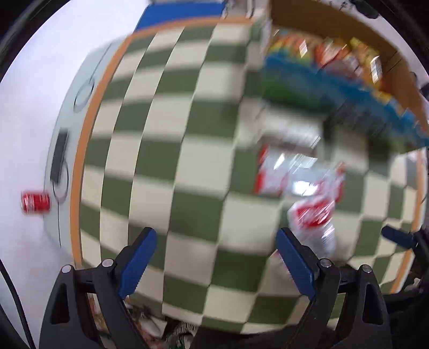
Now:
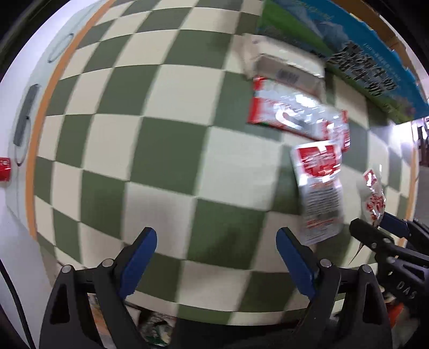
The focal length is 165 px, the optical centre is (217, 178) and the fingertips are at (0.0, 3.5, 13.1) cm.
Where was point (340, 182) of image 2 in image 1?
[334, 227]
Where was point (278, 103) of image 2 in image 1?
[280, 169]
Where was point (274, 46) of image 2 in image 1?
[276, 118]
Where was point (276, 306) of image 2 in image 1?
[279, 319]
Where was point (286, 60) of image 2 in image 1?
[286, 130]
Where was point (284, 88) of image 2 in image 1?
[285, 155]
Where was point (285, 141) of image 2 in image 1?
[286, 200]
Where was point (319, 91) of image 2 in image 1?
[317, 150]
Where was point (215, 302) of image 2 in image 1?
[226, 313]
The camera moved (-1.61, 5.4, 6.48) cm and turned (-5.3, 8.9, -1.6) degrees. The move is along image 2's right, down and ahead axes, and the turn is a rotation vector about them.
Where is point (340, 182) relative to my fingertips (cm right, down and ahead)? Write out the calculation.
Same point in image 1: (334, 227)
Lens distortion: noticeable, but triangulation still works here
Corrected for the turn = (334, 227) rotated by (5.3, -8.9, 1.6) degrees = (296, 210)
Disparity in x = 296 − 340 = -44 px
Pixels from centre = 296 − 217 = 79 px
Depth = (focal length × move right − pixels from centre × move ahead) / disparity = (165 × (-1.61) − 79 × 6.48) / (-44) = (-265.65 − 511.92) / (-44) = -777.57 / (-44) = 17.7 cm
Right of the camera ≈ 16.7 cm
Down from the camera ≈ 0.6 cm
Offset = (right, down, depth) − fingertips = (16.7, 0.6, 17.7) − (0.0, 3.5, 13.1) = (16.7, -2.9, 4.6) cm
Would closing now pinch that exact spot? no
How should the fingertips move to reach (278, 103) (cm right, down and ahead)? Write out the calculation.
Same point in image 1: (280, 169)
Lens distortion: too large to triangulate
Depth ≈ 16.7 cm
Right of the camera ≈ 7.1 cm
Down from the camera ≈ -8.6 cm
Offset = (right, down, depth) − fingertips = (7.1, -8.6, 16.7) − (0.0, 3.5, 13.1) = (7.1, -12.1, 3.6) cm
Would closing now pinch that exact spot? no
